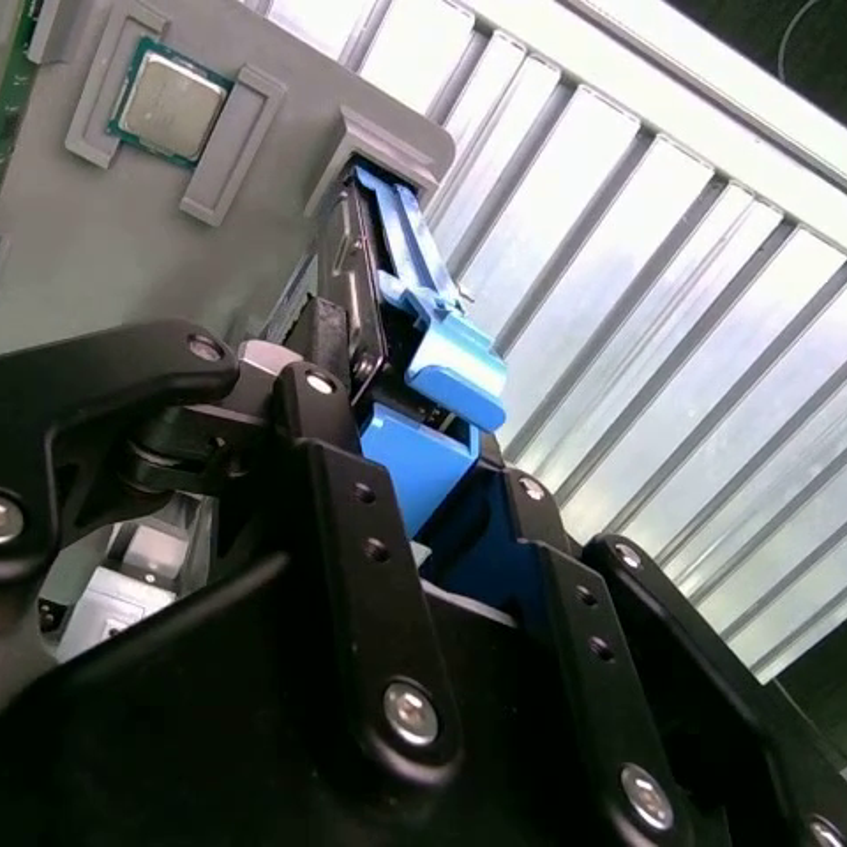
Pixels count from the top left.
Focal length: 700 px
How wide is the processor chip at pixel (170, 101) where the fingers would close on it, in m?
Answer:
Close to 0.034m.
